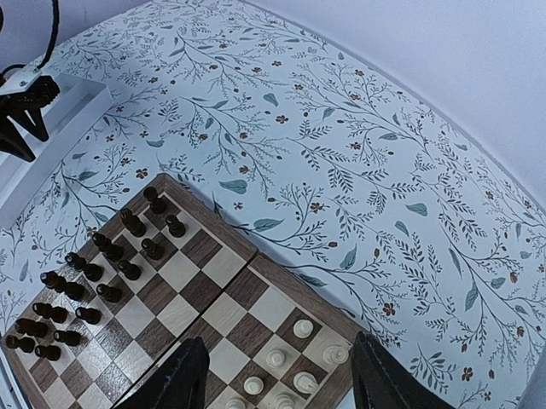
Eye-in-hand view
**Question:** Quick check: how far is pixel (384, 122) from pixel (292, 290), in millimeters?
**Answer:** 291 millimeters

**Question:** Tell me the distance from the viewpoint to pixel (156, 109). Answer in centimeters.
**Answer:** 39.4 centimeters

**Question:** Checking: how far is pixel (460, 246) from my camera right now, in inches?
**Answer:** 12.1 inches

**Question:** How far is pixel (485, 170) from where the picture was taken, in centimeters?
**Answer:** 37.3 centimeters

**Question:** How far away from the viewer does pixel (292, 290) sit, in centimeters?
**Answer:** 25.1 centimeters

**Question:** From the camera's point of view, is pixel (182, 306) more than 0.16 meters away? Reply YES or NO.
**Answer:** YES

